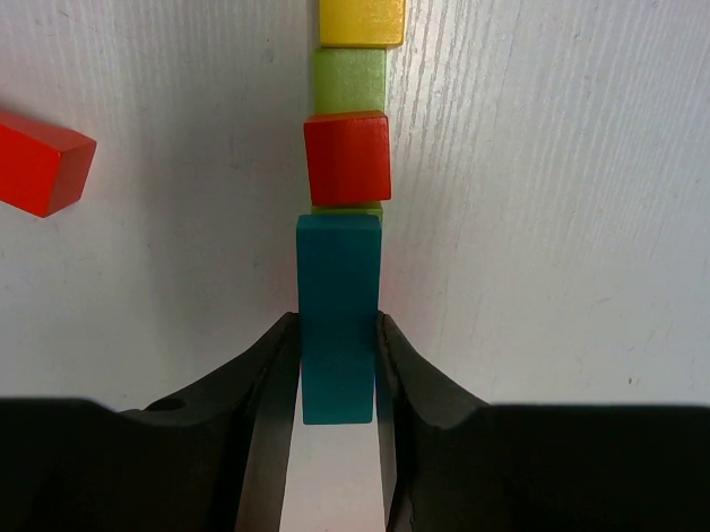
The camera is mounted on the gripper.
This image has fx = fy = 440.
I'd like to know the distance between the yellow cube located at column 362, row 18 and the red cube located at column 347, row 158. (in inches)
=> Roughly 1.6 in in a straight line.
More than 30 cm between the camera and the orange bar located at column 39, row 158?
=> No
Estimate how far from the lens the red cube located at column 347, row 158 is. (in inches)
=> 5.2 in or so.
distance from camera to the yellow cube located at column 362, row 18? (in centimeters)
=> I'd say 13.0 cm.
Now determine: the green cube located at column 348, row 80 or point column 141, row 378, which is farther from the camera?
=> It's point column 141, row 378.
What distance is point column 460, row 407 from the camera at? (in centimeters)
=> 7.4 cm, roughly.
